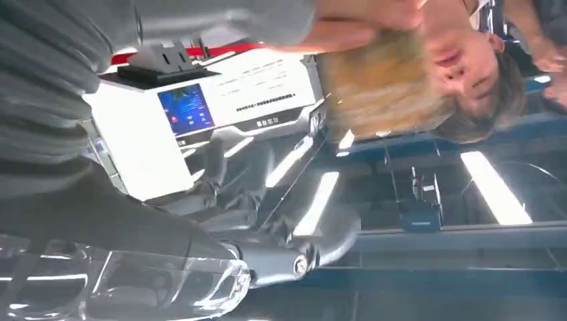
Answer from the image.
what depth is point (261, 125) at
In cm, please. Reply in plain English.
Maybe 682 cm.
